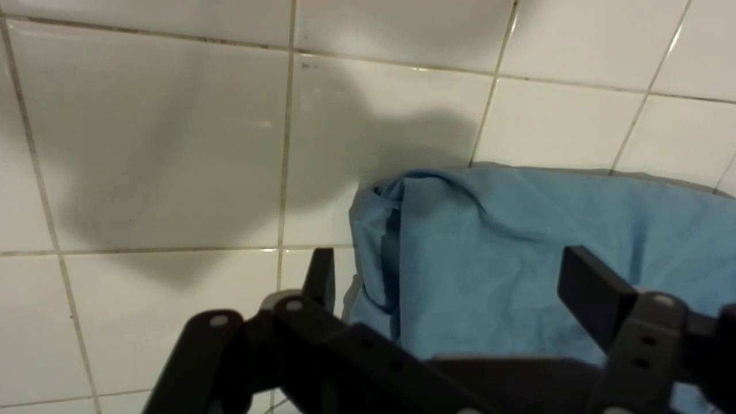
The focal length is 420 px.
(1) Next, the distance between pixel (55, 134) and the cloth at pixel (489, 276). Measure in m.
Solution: Approximately 0.241 m.
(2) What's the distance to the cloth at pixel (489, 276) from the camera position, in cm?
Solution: Approximately 26.2 cm.
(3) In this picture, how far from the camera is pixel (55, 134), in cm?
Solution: Approximately 19.4 cm.
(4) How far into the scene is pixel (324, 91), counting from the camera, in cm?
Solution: Approximately 21.4 cm.
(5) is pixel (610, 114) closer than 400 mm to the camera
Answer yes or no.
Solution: Yes.
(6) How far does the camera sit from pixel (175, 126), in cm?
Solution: Approximately 20.5 cm.
